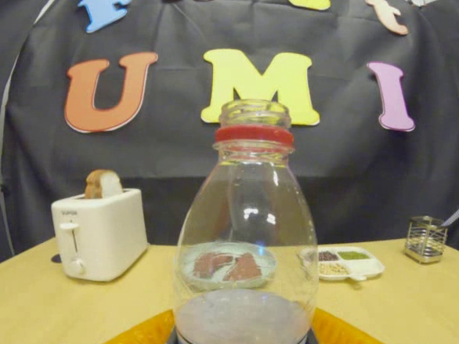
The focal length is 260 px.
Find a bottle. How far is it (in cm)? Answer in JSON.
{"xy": [247, 252], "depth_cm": 8.7}
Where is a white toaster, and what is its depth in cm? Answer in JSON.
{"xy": [100, 231], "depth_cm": 37.7}
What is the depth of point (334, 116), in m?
0.684
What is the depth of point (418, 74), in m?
0.687
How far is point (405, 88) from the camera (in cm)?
69.1
